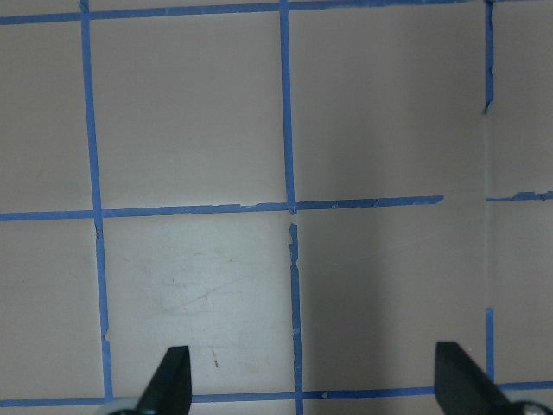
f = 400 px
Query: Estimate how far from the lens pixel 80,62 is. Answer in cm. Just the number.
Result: 48.5
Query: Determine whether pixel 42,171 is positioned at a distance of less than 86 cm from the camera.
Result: Yes.
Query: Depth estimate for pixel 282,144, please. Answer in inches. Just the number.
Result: 19.3
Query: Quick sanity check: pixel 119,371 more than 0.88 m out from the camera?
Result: No.
